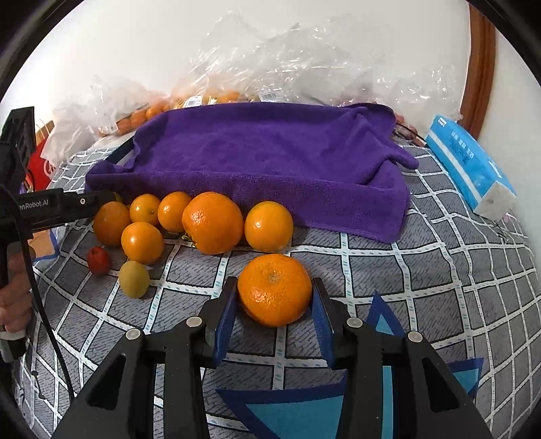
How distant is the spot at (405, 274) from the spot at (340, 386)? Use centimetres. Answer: It comes to 8.6 centimetres.
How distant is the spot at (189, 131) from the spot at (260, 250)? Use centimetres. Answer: It comes to 25.7 centimetres.
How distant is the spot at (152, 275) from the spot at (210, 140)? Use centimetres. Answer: It comes to 19.7 centimetres.
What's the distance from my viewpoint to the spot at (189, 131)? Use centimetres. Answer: Approximately 28.2 centimetres.
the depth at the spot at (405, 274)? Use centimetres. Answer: Around 12.2 centimetres.
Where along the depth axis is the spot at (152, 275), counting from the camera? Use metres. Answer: Depth: 0.129 metres.
